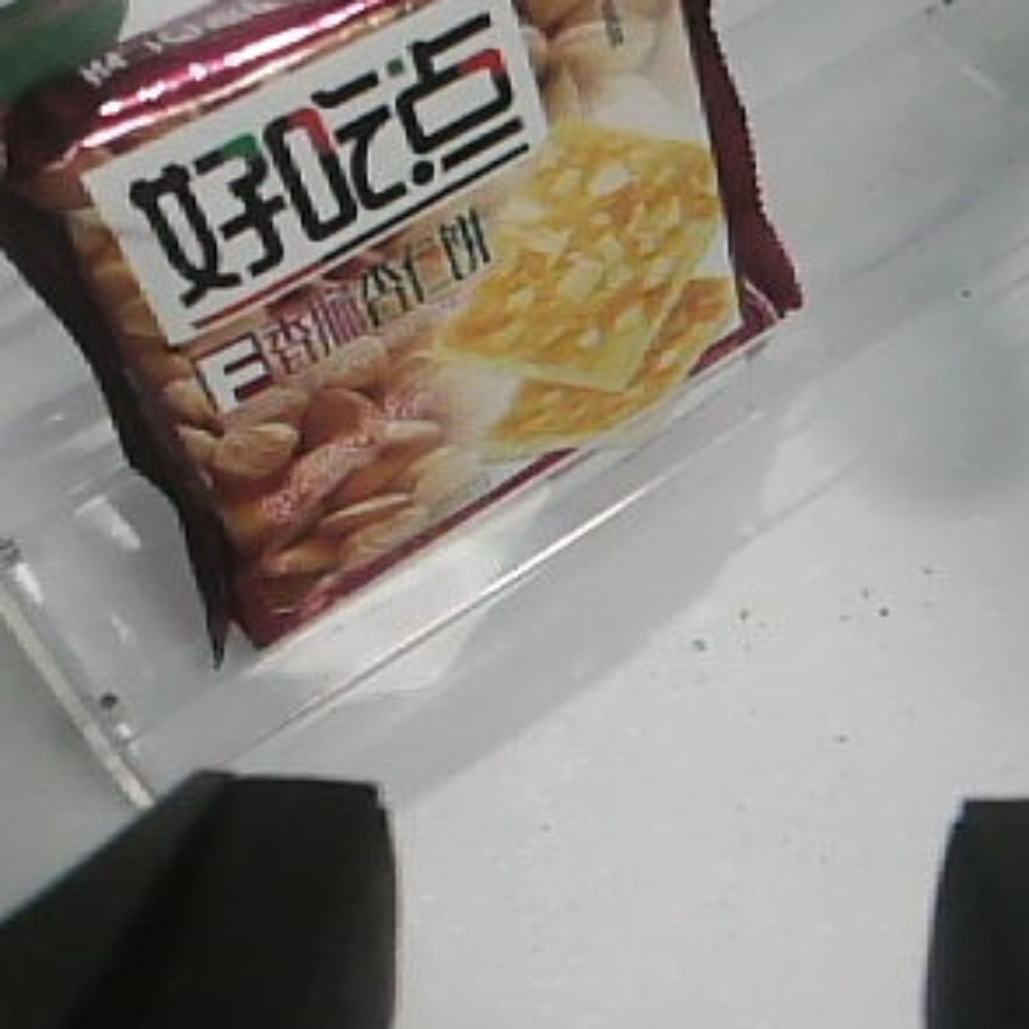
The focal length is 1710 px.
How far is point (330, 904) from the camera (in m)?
0.101
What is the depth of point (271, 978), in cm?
9.3
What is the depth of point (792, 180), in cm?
43.5
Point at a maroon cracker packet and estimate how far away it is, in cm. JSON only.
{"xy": [397, 229], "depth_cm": 30.8}
